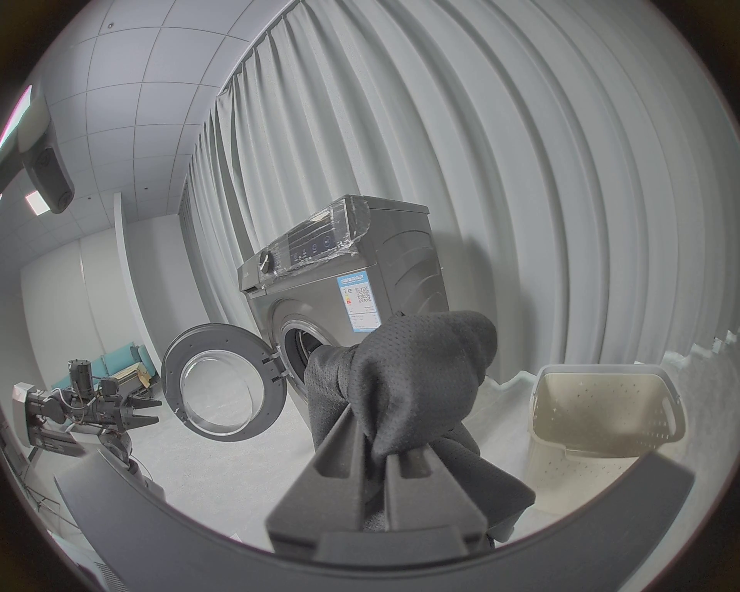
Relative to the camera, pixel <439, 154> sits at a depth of 70.2 cm.
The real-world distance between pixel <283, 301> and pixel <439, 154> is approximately 81.9 cm.
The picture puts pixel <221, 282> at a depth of 217.9 cm.
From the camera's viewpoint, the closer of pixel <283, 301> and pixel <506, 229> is pixel <283, 301>.
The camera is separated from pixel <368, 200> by 34.5 cm.
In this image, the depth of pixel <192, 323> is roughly 310.2 cm.
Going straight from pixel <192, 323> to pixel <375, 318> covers 448.8 cm.
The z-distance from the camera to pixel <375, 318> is 35.1 cm.
